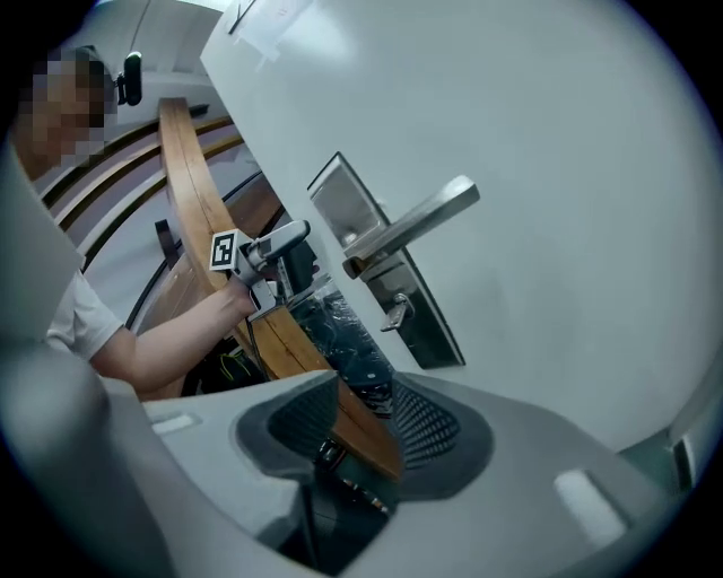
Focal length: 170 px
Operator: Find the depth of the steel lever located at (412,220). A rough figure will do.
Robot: 13 centimeters.
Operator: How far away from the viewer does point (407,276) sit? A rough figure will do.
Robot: 21 centimeters.
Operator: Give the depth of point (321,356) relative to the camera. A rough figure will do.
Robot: 50 centimeters.
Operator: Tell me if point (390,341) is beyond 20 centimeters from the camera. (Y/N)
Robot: Y.
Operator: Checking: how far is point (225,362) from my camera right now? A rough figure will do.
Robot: 67 centimeters.
